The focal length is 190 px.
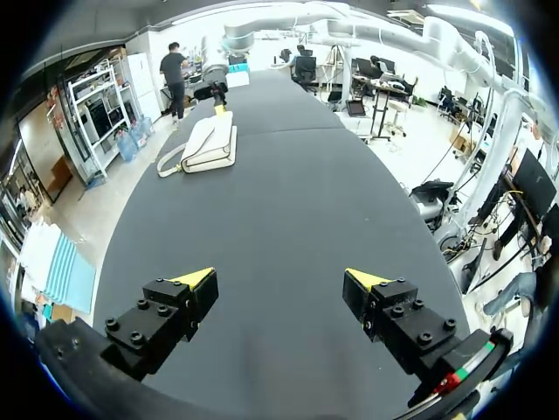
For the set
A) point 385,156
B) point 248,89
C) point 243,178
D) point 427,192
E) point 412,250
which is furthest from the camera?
point 385,156

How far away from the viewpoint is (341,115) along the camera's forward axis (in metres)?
1.827

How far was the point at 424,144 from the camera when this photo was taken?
2135 millimetres

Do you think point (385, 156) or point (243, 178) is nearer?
point (243, 178)

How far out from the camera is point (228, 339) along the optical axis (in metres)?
0.191

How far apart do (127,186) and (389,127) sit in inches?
154.39

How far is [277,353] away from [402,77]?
6.275m

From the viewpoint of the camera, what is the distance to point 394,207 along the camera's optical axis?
1.064 feet

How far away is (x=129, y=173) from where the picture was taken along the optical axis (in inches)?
81.60

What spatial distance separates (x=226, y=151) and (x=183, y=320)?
402 mm

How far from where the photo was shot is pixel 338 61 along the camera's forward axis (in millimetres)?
3805

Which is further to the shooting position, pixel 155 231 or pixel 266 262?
pixel 155 231

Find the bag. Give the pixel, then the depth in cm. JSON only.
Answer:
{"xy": [209, 141], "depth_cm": 42.9}

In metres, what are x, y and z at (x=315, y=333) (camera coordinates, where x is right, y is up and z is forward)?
(0.046, -0.161, 0.194)

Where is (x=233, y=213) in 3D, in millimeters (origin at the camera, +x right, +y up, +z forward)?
(-85, -11, 337)

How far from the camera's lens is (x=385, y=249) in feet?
0.871

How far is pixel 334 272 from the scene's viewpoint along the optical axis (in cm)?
25.0

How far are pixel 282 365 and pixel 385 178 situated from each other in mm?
426
